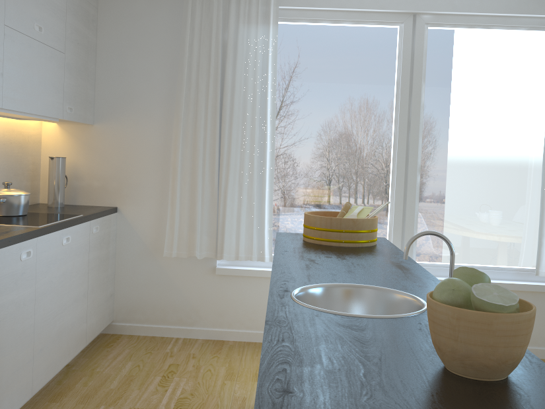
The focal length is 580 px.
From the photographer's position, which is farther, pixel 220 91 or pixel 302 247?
pixel 220 91

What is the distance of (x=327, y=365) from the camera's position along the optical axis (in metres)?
1.18

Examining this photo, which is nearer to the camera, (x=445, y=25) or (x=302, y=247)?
(x=302, y=247)

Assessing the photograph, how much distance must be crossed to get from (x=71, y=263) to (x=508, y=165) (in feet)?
10.2

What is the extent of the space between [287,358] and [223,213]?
9.90 ft

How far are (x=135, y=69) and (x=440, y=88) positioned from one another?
2.25 m

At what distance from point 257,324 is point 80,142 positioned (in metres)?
1.88

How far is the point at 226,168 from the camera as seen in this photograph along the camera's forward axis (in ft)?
13.7

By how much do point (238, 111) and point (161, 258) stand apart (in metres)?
1.23

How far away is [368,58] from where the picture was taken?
14.1ft

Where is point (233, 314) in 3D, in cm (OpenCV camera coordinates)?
(-29, 81, 437)

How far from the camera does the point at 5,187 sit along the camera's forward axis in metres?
3.45

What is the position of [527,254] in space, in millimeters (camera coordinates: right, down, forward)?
(1877, 367, 4373)

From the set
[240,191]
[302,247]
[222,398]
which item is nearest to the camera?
[302,247]

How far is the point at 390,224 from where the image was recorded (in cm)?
436

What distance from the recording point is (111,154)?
4.29m

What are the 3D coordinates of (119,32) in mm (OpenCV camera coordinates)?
(-1127, -1263, 4224)

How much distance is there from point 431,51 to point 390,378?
11.8 feet

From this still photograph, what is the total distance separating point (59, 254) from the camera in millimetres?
3237

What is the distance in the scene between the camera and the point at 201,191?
422cm

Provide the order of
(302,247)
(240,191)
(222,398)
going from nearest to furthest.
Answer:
(302,247), (222,398), (240,191)

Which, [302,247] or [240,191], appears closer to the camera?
[302,247]

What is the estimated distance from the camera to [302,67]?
14.1 feet
